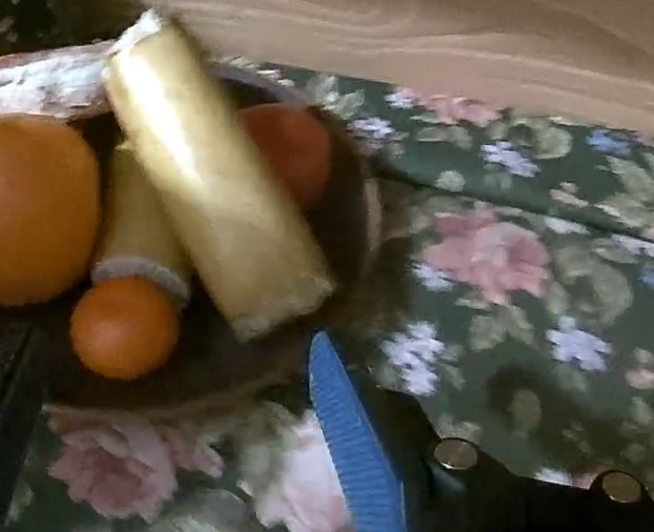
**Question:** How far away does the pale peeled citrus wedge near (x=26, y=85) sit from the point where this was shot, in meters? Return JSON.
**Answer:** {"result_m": 0.181}

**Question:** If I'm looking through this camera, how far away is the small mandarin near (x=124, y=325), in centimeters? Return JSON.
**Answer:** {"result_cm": 17.0}

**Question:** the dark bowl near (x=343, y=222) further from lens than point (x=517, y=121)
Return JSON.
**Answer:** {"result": false}

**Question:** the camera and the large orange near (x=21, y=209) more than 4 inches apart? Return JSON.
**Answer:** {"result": true}

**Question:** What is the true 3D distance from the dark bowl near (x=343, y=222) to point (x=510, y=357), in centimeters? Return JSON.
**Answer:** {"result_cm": 8.5}

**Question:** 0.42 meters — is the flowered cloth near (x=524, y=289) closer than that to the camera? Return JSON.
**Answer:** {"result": true}

